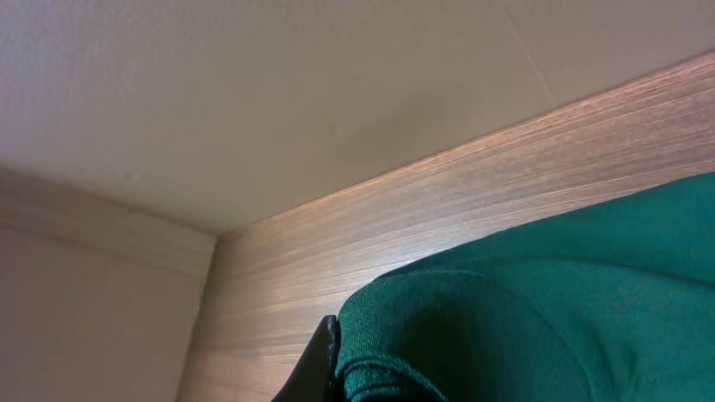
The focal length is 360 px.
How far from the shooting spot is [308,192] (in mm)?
641

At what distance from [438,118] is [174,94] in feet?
1.00

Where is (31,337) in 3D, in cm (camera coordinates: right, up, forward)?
(-57.8, -24.8, 64.4)

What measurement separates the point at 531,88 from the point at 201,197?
583mm

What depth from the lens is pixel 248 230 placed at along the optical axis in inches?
32.45

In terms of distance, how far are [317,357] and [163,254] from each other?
34.25 inches

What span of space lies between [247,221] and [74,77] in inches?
17.66

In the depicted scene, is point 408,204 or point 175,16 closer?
point 175,16

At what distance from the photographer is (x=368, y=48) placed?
0.33 meters

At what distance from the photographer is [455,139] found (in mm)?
457

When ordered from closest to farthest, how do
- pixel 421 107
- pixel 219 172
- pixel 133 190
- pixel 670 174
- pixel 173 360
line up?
pixel 670 174 < pixel 421 107 < pixel 219 172 < pixel 133 190 < pixel 173 360

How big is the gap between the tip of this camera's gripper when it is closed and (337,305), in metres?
0.45

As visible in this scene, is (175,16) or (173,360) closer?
(175,16)

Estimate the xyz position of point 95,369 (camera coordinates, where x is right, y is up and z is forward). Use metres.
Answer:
(-0.497, -0.326, 0.689)

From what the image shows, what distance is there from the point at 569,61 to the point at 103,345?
0.89m

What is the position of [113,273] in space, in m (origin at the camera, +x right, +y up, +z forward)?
(-0.501, -0.153, 0.747)

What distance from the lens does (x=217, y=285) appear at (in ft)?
2.74

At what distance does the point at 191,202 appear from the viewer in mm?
725

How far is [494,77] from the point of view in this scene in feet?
1.15

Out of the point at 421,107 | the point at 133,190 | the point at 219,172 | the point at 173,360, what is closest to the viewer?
the point at 421,107

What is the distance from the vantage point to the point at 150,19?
12.60 inches

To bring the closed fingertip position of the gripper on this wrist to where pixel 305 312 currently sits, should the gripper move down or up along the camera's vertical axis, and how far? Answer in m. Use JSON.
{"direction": "down", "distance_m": 0.144}

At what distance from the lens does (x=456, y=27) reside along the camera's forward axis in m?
0.30

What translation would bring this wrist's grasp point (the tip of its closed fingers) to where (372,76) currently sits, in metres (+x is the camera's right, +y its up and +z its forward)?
(0.019, 0.158, 0.267)

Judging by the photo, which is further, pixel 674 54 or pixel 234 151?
pixel 234 151

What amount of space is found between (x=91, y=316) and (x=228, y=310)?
0.850 feet

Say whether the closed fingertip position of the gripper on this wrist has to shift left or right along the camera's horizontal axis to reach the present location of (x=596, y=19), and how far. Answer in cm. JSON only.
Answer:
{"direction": "right", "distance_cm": 19.2}
